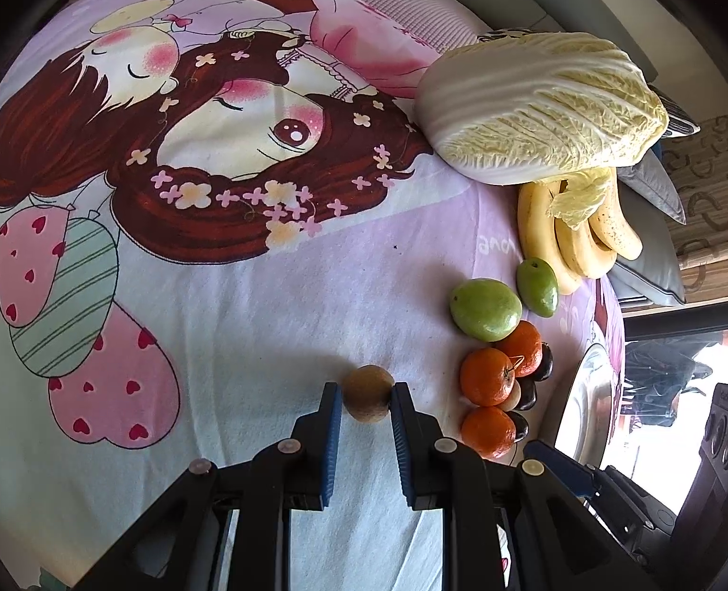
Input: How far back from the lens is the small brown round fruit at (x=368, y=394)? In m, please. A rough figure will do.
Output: approximately 0.12 metres
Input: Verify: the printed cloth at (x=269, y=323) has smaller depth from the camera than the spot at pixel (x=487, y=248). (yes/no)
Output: yes
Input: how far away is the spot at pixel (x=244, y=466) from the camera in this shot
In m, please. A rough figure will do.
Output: approximately 0.07 metres
